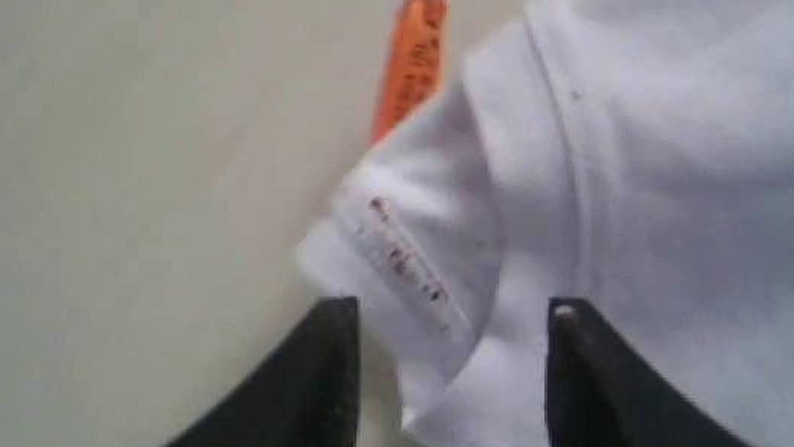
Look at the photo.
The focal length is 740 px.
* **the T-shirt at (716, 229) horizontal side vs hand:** right
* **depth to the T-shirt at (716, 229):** 172 mm
